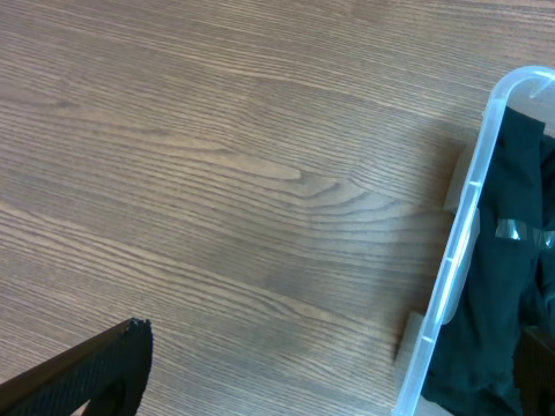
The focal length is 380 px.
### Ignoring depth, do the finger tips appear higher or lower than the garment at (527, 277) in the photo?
The finger tips are lower in the photo.

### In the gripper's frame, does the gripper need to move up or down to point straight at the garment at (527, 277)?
Move the gripper down.

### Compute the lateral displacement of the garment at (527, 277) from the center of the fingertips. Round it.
13 cm to the right or so.

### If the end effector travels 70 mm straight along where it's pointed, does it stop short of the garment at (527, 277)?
yes

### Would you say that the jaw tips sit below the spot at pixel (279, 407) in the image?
No.

